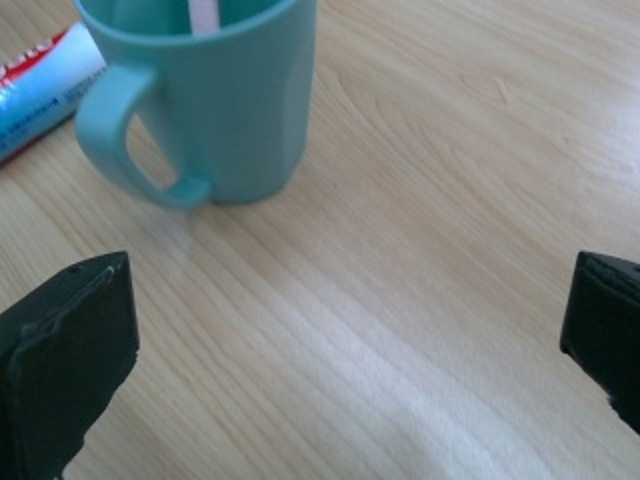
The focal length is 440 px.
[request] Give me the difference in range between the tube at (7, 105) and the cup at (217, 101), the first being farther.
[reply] Looks like 61 millimetres.
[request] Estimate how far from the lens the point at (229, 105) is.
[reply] That's 162 millimetres.
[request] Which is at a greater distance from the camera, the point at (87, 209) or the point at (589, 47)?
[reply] The point at (589, 47), by depth.
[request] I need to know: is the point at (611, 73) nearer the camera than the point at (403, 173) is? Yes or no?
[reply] no
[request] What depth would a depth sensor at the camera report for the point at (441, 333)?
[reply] Approximately 188 millimetres.
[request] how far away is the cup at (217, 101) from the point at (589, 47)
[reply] My estimate is 250 millimetres.
